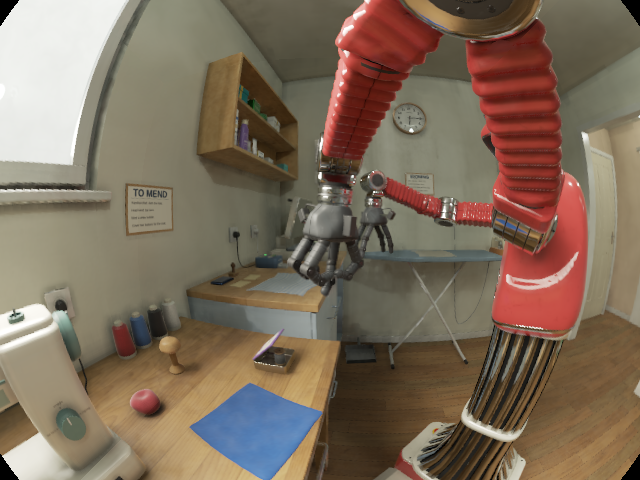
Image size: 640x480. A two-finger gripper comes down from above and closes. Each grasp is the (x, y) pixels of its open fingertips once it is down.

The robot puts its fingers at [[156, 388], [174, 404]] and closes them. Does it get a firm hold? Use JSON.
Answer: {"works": false, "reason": "misses"}

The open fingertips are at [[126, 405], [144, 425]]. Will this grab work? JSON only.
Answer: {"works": false, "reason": "slips"}

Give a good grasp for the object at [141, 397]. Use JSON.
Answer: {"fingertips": [[130, 413], [163, 400]]}

